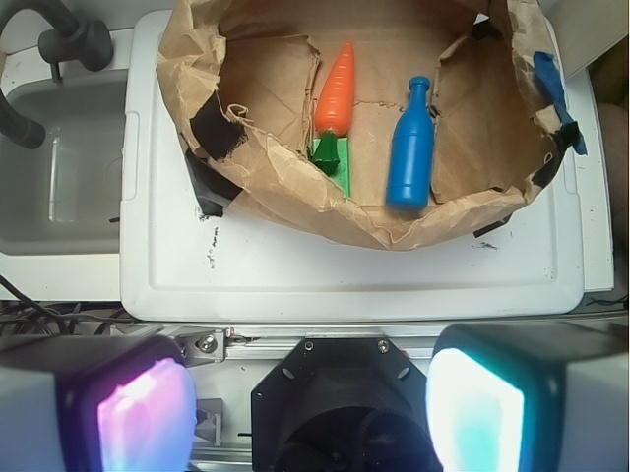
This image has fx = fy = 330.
**At which pixel can you see the carrot, and how far away, in centimetres?**
(x=336, y=91), 26.3 cm

**At which pixel can you see a grey sink, and how far away, in centimetres?**
(x=59, y=168), 32.8 cm

